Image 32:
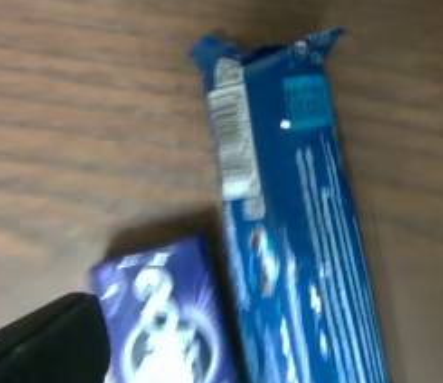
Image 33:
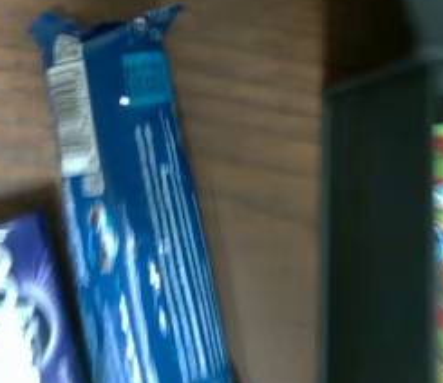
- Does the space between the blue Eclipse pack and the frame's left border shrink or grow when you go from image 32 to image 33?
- shrink
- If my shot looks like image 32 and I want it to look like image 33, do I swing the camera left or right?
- right
